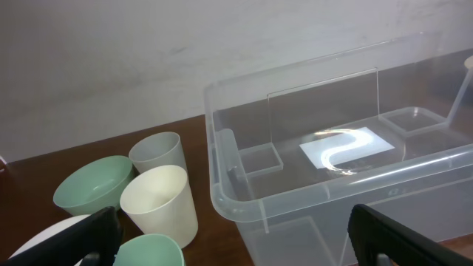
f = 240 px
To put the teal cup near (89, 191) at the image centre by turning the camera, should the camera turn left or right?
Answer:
left
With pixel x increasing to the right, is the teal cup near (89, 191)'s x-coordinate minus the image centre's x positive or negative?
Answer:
negative
